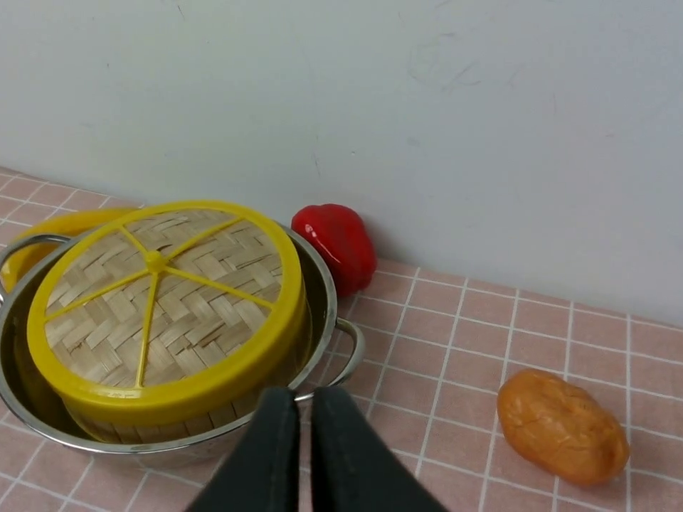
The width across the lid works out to 8.5 inches.
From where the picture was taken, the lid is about 18.9 inches away.
